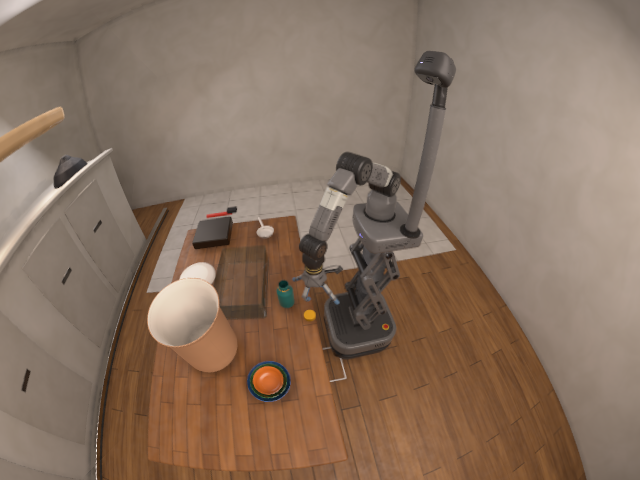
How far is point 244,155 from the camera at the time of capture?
122.83 inches

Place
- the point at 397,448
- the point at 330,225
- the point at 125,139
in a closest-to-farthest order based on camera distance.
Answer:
the point at 330,225 → the point at 397,448 → the point at 125,139

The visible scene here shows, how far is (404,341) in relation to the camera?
5.475 feet

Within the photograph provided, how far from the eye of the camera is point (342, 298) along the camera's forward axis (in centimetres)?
171.1

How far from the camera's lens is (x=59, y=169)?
1.209 meters

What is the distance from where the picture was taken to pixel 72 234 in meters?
1.233

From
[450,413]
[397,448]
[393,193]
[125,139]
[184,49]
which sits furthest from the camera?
[125,139]

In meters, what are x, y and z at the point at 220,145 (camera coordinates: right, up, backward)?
(-1.364, 1.295, -2.942)

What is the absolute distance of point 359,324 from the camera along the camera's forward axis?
1515 millimetres

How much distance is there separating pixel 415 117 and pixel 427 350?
3000mm

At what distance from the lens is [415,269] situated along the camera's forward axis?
2.230 metres

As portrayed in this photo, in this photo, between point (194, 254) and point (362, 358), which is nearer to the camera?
point (194, 254)

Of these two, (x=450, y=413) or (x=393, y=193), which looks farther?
(x=450, y=413)

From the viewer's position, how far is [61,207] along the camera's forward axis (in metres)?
1.101

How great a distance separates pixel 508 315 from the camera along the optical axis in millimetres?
1730

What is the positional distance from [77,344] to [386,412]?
7.768 ft

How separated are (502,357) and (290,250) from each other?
1921mm

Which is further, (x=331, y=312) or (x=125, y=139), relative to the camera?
(x=125, y=139)

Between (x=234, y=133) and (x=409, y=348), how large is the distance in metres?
3.162

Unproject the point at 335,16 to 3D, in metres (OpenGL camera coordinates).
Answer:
(0.191, 2.751, -2.063)

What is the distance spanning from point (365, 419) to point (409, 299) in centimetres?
108.5

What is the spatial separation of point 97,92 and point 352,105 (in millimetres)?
3695

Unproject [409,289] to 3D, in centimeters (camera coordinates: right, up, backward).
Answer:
(80.9, -44.8, -205.0)
